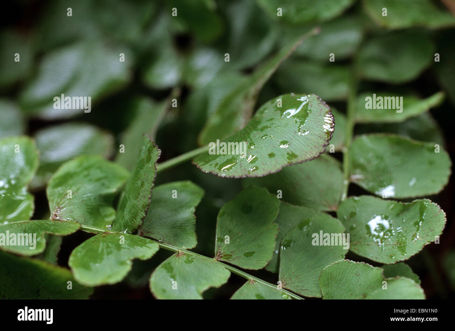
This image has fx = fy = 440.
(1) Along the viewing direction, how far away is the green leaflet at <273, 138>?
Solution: 96mm
